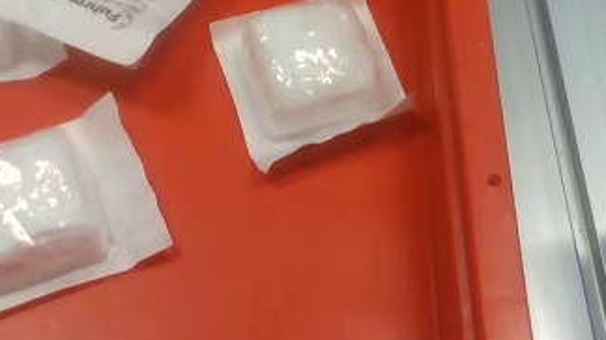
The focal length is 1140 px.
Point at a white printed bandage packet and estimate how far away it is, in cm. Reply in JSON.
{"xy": [43, 213], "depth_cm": 42.6}
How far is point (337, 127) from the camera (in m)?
0.469
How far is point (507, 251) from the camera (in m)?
0.372
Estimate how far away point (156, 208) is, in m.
0.450
